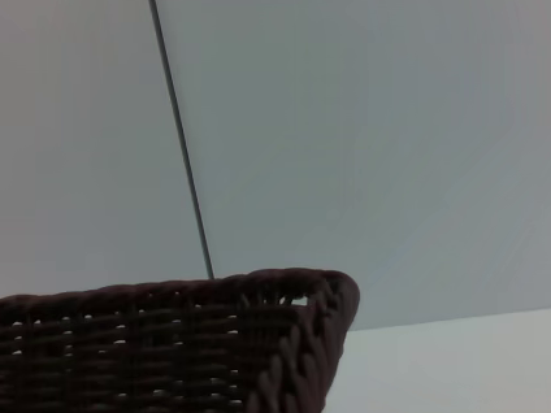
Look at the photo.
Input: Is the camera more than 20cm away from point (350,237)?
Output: yes
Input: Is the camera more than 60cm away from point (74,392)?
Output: no
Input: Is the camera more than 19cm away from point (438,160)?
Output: yes
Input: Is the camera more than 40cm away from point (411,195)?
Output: yes
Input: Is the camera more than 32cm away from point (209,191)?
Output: yes
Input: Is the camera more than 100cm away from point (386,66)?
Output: no
